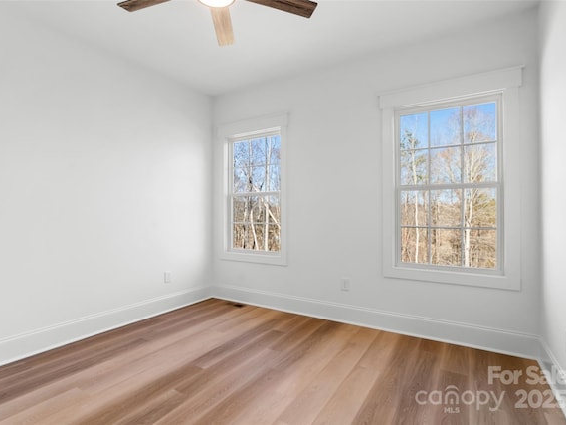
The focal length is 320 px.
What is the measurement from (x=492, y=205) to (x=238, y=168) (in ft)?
9.62

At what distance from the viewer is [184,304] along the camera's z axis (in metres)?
3.89

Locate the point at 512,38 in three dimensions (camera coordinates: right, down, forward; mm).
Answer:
(1881, -1428, 2660)

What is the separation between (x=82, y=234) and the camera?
288 centimetres

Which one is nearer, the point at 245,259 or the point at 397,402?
the point at 397,402

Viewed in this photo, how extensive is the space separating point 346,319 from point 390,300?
51 cm

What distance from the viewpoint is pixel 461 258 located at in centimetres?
293

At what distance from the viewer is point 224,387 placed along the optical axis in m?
2.07

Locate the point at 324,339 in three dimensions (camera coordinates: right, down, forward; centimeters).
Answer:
(38, 116, 289)

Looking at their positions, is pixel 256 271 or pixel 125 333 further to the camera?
pixel 256 271

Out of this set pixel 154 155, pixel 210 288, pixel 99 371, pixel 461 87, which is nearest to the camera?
pixel 99 371

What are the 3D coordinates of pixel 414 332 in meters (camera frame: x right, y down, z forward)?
(1.22, 1.13, 3.00)

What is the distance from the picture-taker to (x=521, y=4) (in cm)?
252

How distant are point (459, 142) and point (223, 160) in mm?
2774

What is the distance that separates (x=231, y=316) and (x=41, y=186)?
2.20 m

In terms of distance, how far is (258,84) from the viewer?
395 cm

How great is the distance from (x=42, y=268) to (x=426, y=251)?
3.44 meters

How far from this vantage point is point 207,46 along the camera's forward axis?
307 centimetres

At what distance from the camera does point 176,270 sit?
12.5 feet

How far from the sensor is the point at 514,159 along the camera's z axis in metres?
2.65

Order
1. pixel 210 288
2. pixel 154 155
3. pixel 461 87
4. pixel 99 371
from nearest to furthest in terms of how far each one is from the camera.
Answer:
pixel 99 371
pixel 461 87
pixel 154 155
pixel 210 288

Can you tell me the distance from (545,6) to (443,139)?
44.2 inches

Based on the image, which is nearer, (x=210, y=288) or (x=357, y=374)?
(x=357, y=374)
